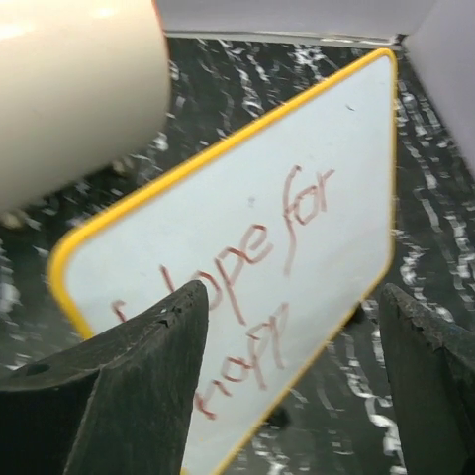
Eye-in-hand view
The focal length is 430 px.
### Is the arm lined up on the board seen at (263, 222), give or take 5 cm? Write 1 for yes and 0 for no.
0

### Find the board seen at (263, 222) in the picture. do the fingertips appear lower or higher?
lower

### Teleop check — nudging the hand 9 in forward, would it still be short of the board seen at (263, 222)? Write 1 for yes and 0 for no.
0

